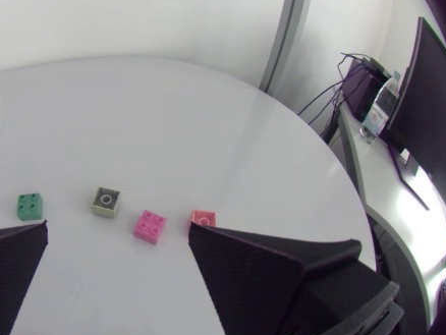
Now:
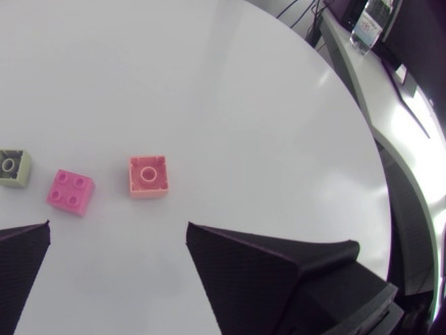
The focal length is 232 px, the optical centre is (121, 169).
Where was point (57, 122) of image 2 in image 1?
[140, 177]
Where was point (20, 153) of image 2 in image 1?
[117, 193]
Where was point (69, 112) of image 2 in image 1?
[149, 172]
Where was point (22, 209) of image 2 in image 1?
[109, 232]
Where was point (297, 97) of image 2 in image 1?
[306, 181]
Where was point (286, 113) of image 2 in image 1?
[296, 193]
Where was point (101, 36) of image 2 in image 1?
[171, 118]
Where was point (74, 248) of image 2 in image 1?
[147, 265]
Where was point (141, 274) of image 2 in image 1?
[190, 287]
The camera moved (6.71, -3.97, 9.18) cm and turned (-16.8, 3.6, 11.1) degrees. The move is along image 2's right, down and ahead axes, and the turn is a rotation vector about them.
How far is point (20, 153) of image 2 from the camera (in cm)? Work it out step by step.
Same point in image 1: (117, 193)
Lens distortion: too large to triangulate
Depth ≈ 20.4 cm
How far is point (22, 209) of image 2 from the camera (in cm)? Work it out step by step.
Same point in image 1: (109, 232)
Lens distortion: too large to triangulate
Depth ≈ 20.3 cm
